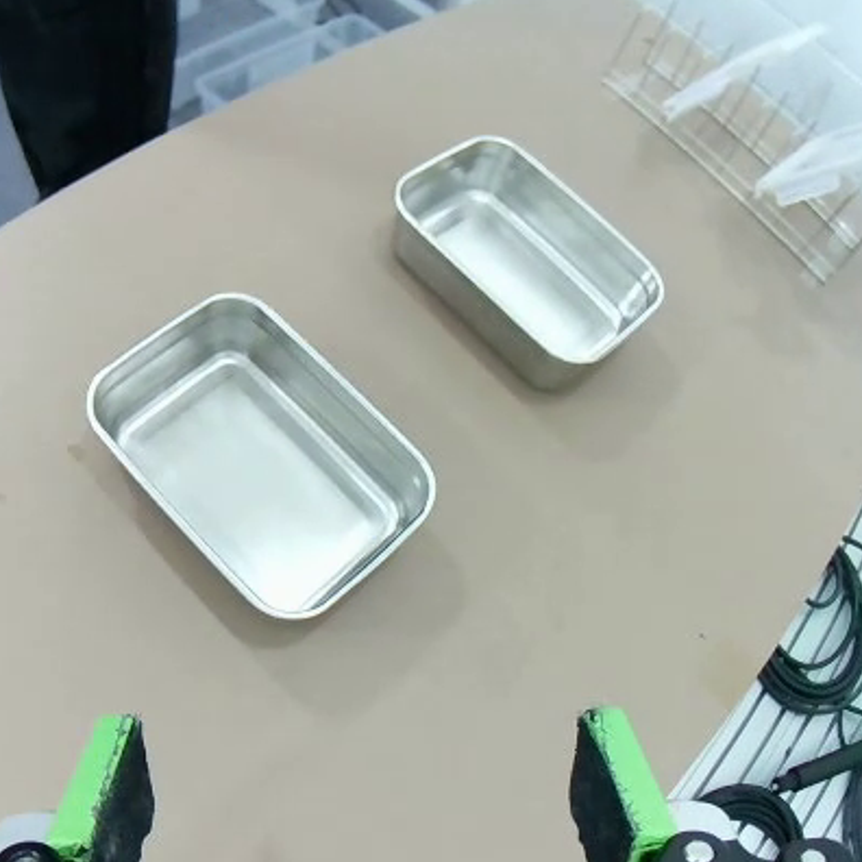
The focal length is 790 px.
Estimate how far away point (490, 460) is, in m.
0.505
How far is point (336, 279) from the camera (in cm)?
53.7
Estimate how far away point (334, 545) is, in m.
0.470
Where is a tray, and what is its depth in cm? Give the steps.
Location: (297, 488)
Edges: (147, 339), (374, 567)
Size in the image = √((374 − 147)² + (567 − 339)²) = 322 px
Actual size ≈ 18.9 cm
Depth = focal length × actual size / size in the image = 790 × 18.9 / 322 = 46.4 cm
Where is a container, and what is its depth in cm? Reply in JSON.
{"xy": [257, 64], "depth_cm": 168.9}
